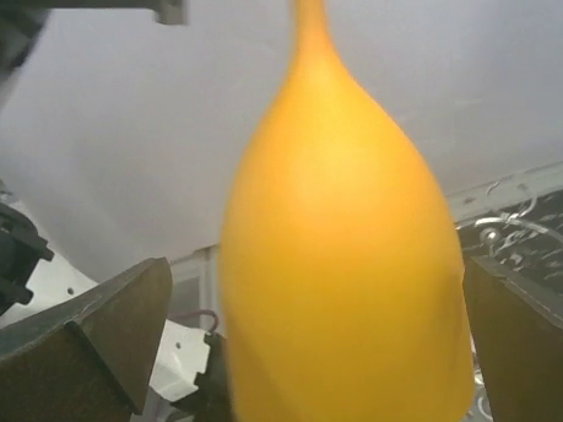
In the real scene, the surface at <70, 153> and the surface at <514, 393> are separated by 732 mm, point to point.
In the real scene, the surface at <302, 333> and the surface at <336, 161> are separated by 44 mm, point to point.
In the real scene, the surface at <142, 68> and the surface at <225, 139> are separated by 148 mm, point to point.
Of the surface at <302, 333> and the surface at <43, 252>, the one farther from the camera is the surface at <43, 252>.
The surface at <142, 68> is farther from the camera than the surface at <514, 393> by 571 mm.
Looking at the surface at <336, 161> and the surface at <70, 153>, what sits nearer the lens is the surface at <336, 161>.
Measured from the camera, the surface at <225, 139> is 763 mm away.
